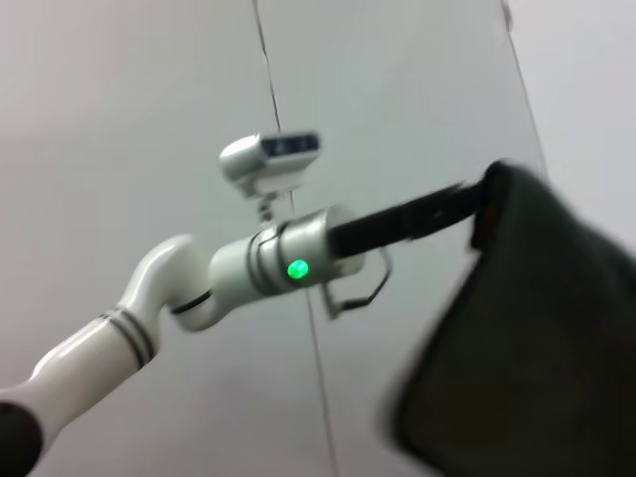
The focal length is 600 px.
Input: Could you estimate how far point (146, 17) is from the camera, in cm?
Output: 86.1cm
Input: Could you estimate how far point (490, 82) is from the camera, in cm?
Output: 96.7cm
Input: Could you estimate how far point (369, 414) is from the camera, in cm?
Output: 77.7cm
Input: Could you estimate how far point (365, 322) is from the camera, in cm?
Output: 81.8cm
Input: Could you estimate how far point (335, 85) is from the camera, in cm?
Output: 90.2cm
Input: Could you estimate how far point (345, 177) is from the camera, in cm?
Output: 86.7cm
